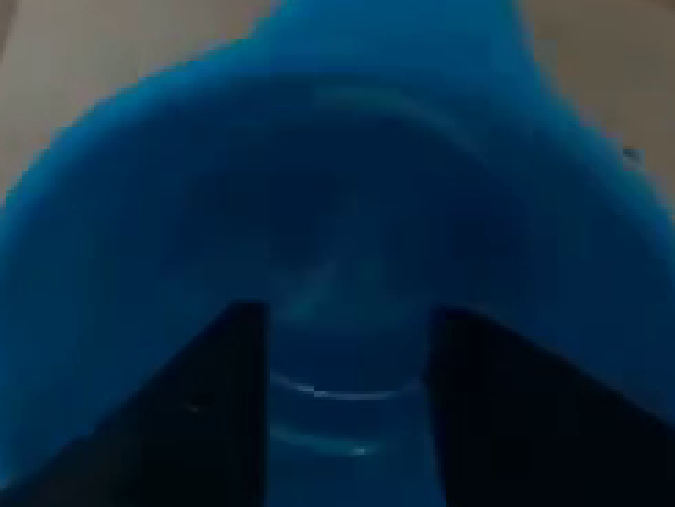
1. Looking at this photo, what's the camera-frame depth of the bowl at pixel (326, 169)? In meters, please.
0.117 m
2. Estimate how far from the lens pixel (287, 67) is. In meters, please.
0.111 m
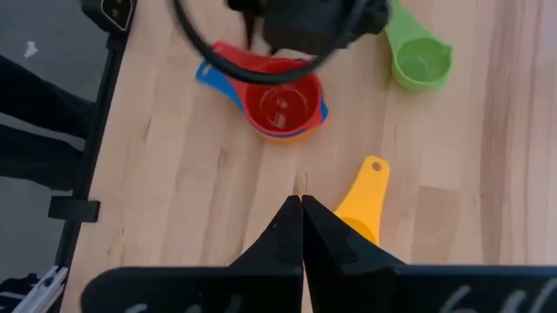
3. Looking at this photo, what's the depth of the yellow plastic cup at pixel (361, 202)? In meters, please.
0.288 m
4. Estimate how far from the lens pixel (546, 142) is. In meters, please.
0.317 m
